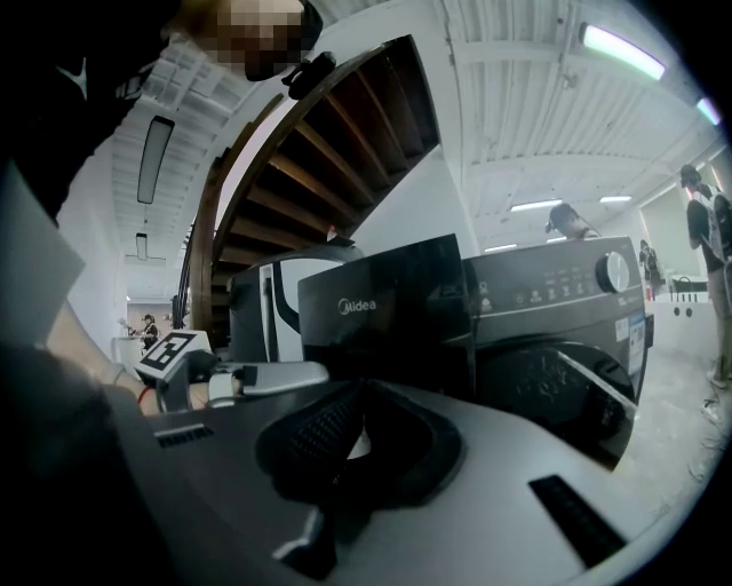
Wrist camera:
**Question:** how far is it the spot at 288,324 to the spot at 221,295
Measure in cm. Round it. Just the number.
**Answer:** 143

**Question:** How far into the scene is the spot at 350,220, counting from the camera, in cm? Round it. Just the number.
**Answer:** 184

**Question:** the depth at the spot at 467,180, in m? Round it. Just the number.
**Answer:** 2.26

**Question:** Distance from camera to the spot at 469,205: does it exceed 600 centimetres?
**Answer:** No.

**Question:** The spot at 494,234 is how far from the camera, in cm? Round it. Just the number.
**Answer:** 374

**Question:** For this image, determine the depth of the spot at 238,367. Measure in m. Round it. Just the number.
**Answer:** 0.12

